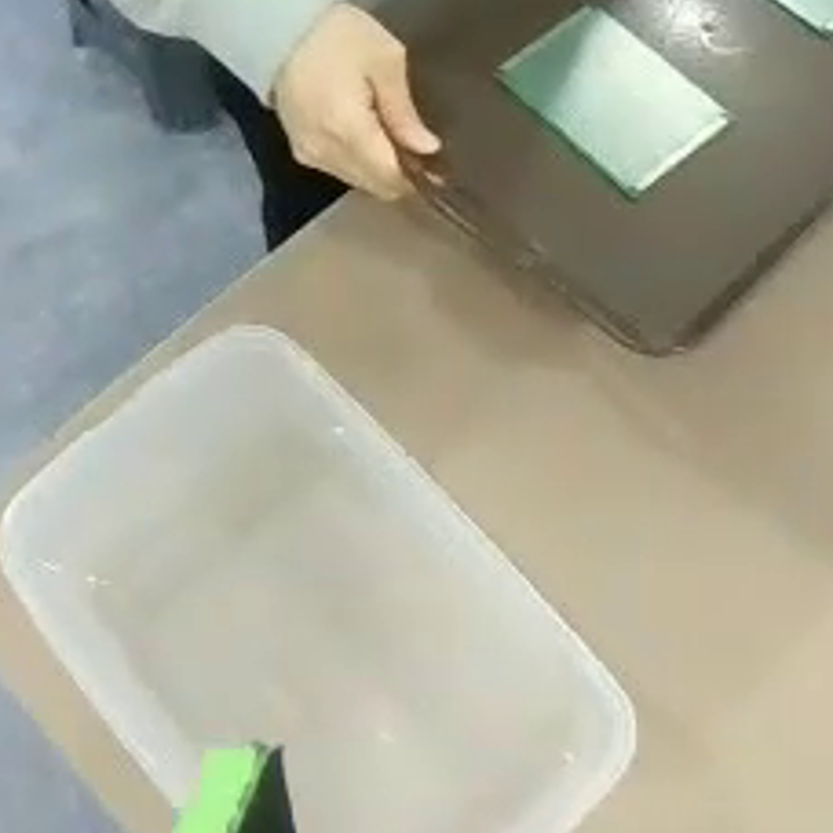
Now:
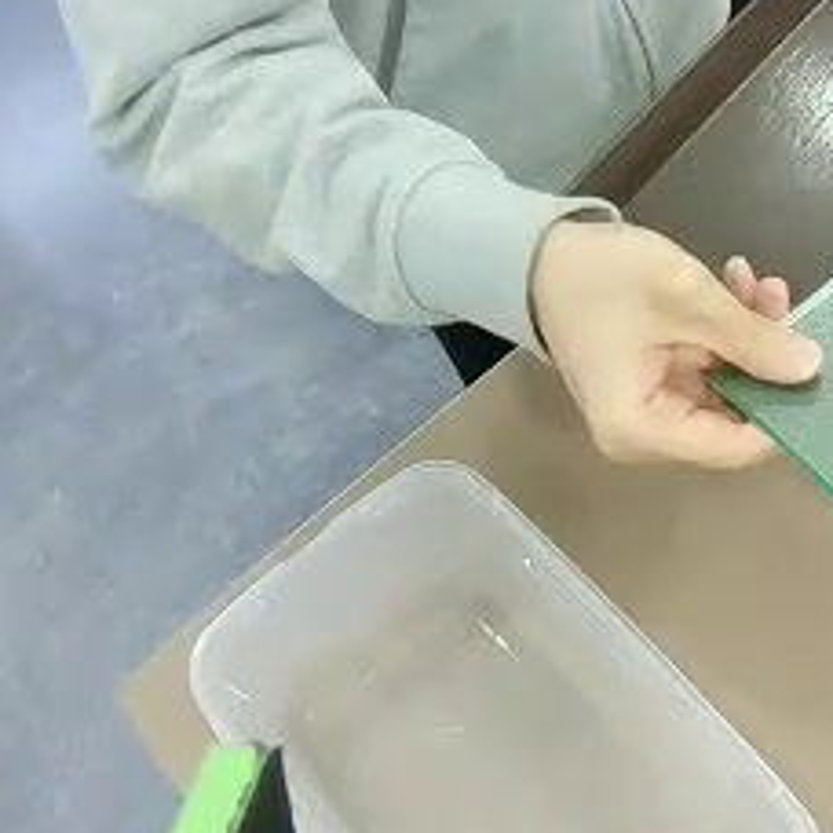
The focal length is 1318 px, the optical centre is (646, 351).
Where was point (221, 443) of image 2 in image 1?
[23, 293]
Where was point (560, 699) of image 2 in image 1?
[371, 568]
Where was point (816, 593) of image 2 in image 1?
[628, 465]
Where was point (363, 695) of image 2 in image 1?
[173, 563]
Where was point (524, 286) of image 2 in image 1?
moved
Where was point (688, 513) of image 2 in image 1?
[501, 380]
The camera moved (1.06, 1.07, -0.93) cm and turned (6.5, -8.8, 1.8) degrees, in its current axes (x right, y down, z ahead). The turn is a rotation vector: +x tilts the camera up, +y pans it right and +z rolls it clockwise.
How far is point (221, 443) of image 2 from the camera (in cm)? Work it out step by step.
Match in image 1: (23, 293)
Lens distortion: too large to triangulate
Depth: about 184.1 cm
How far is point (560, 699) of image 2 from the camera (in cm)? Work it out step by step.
Match in image 1: (371, 568)
Lens distortion: too large to triangulate
Depth: about 76.8 cm
